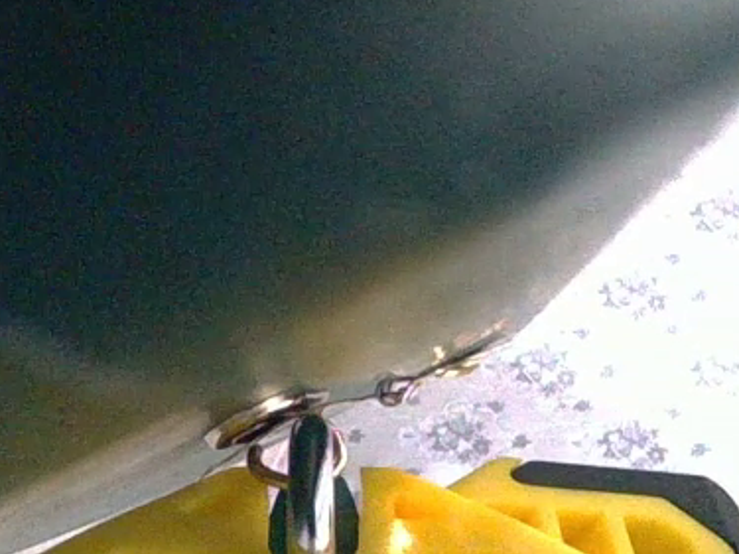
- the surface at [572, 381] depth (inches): 24
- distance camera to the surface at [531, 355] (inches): 24
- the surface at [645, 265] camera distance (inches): 24
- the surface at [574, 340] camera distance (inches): 24
